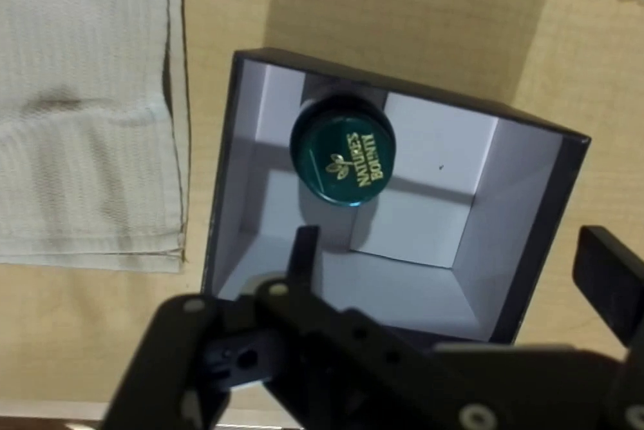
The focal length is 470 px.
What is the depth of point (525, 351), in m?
0.097
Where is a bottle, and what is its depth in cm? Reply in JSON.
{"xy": [342, 138], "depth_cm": 19.1}
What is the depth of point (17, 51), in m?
0.265
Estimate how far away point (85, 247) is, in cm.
30.3
